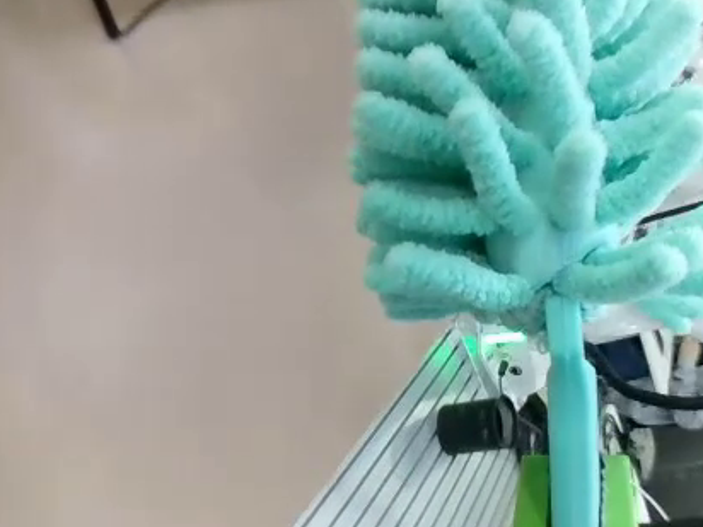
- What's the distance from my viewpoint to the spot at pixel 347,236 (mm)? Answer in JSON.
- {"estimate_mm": 588}
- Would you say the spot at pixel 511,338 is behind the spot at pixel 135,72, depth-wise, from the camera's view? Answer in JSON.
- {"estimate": true}
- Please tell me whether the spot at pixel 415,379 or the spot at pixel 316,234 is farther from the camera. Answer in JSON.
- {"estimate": "spot at pixel 415,379"}
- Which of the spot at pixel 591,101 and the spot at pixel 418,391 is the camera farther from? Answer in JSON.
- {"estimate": "spot at pixel 418,391"}
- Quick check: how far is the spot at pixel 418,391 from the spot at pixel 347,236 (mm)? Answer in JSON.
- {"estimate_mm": 364}
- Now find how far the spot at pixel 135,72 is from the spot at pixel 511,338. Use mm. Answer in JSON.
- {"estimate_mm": 763}
